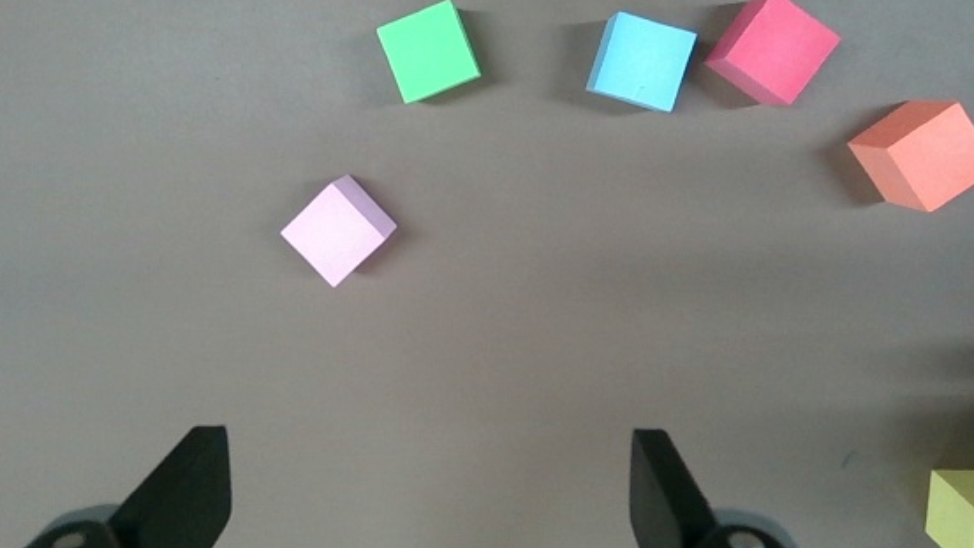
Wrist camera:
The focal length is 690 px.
For the TCP to aim directly at the blue block at <645, 53>, the required in-plane correction is 138 mm to the right and 148 mm up.
The three-part move needed to put the fingertips on the green block at <425, 44> is 26 mm to the left, 155 mm up and 362 mm forward.
The side-to-side move that centers the gripper on the pink cube at <774, 48> is 232 mm to the right.
Aligning the fingers with the pink cube at <774, 48>, as seen in the wrist camera, takes a vertical move of 151 mm up.
The pink cube at <774, 48> has a depth from the camera of 500 mm.
